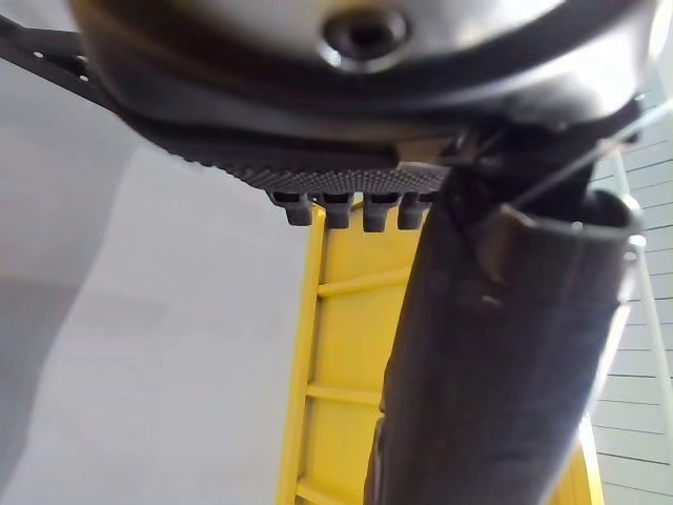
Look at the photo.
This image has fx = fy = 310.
(1) What's the depth to the point at (151, 323)?
Options: 3.4 in | 12.1 in | 6.4 in | 23.0 in
Solution: 23.0 in
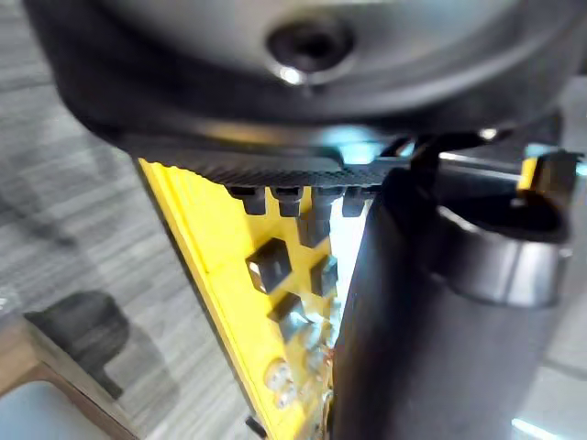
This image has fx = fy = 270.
(2) What's the depth to the point at (234, 340)?
Options: 28.2 in | 13.3 in | 6.2 in | 60.1 in
Solution: 28.2 in
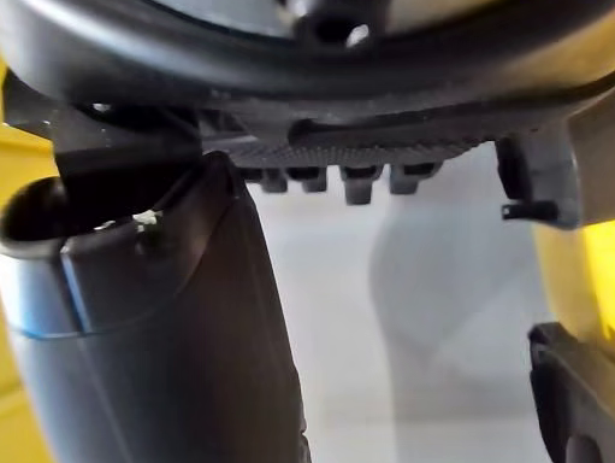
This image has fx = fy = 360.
(3) What's the depth to the point at (24, 375)?
Options: 2.2 in | 1.2 in
Solution: 2.2 in
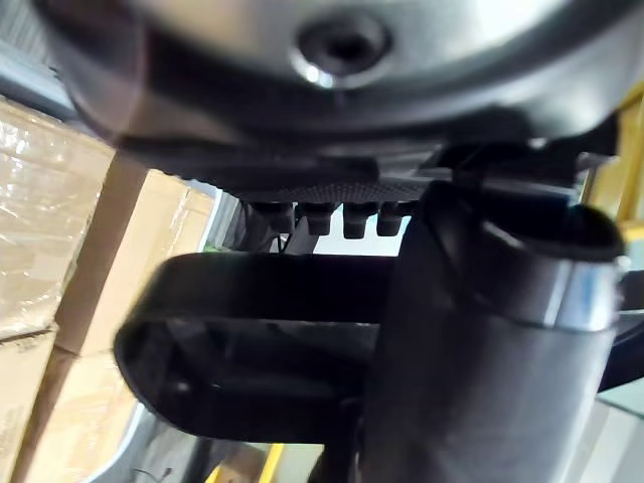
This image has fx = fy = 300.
(4) What's the depth to the point at (96, 74)?
Options: 3.6 in | 7.6 in | 1.7 in | 16.3 in
Solution: 1.7 in
